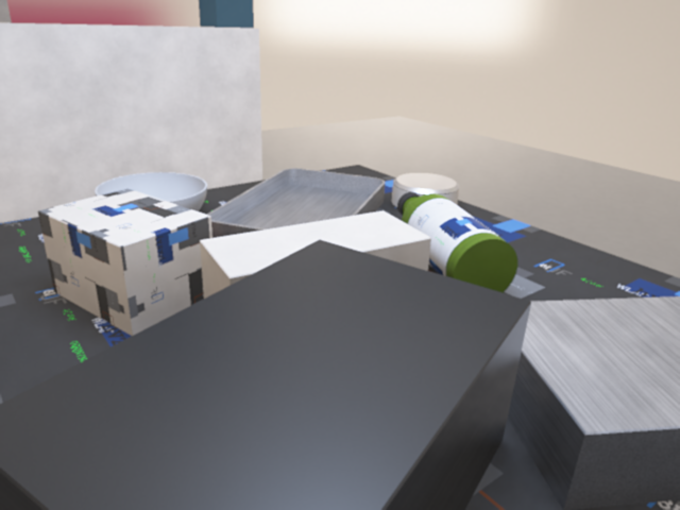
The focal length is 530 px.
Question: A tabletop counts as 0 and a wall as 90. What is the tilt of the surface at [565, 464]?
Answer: 90°.

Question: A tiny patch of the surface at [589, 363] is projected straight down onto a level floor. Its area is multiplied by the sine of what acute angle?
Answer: 90°.

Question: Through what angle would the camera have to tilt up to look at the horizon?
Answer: 24°.

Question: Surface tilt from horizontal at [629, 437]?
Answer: 89°.

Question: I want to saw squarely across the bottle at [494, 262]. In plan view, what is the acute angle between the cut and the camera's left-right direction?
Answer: 16°.

